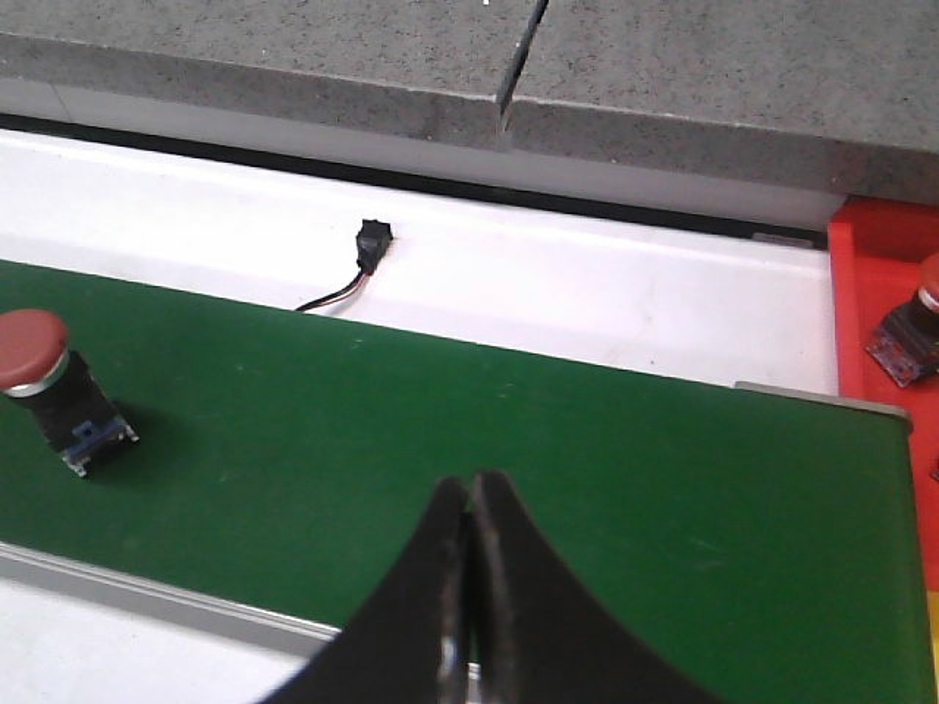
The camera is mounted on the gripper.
how far forward must the claw go to be level with the red button @ x=34, y=336
I need it in mm. Number only.
Answer:
160
What is the depth gap between the gripper fingertips and the red tray @ x=878, y=238, along the approach direction only? I need it in mm. Number only.
Answer:
354
What's the horizontal offset of the red tray @ x=878, y=238 from the tool tip in this view? I need it in mm. Number only. Positive means left.
Answer:
-253
Operator question: is the red button @ x=34, y=336 on the right of the gripper?
Answer:
Nope.
